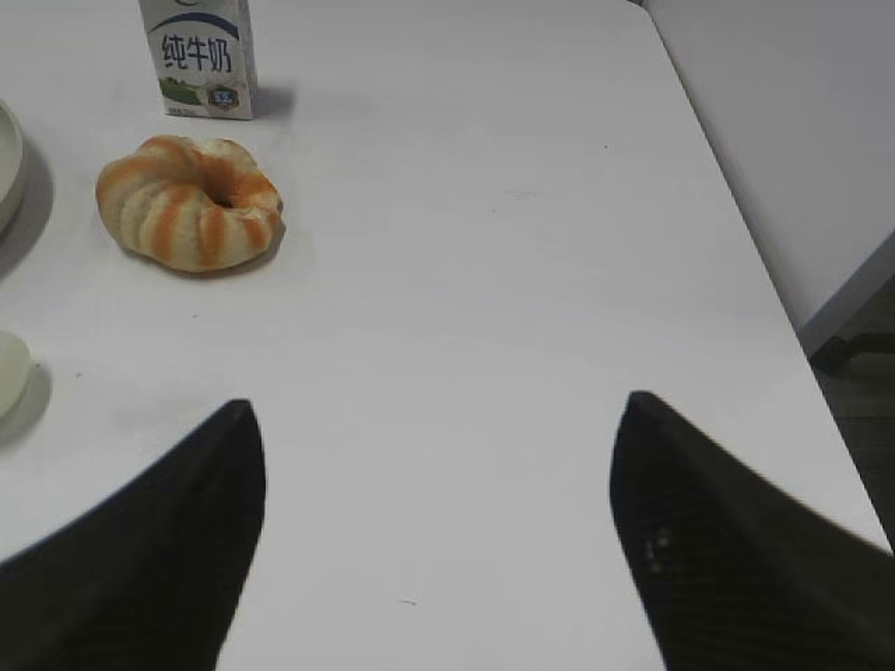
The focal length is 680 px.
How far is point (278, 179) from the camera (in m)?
0.474
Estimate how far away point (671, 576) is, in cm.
10.0
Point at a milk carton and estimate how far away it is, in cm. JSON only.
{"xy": [199, 58], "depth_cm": 47.2}
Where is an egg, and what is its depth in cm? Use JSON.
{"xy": [13, 372], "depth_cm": 33.8}
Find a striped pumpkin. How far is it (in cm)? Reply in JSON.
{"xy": [189, 201], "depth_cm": 39.4}
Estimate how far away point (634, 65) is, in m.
0.600
